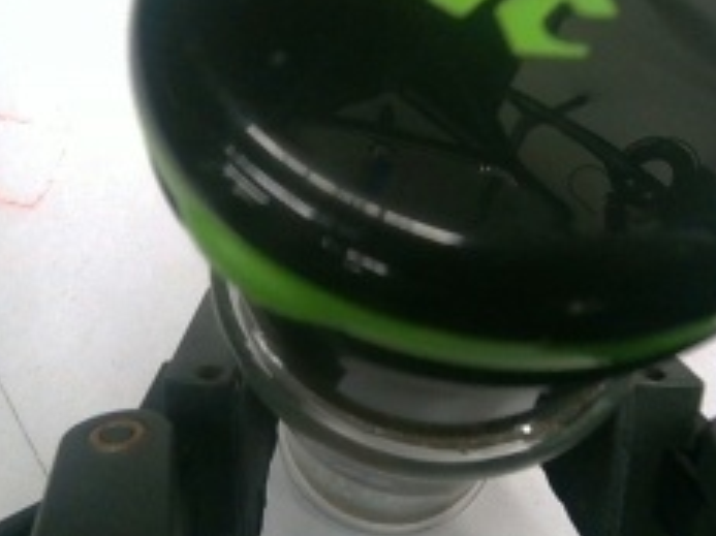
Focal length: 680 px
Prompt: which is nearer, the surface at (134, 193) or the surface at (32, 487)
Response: the surface at (32, 487)

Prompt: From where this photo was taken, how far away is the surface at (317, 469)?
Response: approx. 9.7 centimeters

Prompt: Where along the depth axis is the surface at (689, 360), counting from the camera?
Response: approx. 14.2 centimeters

